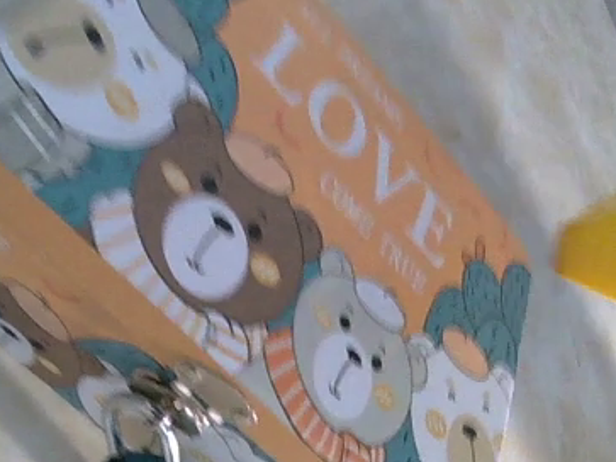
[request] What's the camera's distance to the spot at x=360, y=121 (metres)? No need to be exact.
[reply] 0.21
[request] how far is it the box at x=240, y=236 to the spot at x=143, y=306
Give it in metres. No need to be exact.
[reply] 0.03
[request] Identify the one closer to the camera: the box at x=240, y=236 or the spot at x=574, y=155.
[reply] box at x=240, y=236
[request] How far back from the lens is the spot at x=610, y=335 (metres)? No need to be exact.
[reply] 0.46
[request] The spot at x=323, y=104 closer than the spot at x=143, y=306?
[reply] no
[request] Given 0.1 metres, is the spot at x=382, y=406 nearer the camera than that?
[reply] no
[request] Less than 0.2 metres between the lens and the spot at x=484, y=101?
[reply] no
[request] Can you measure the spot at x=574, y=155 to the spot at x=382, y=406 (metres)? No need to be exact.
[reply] 0.42
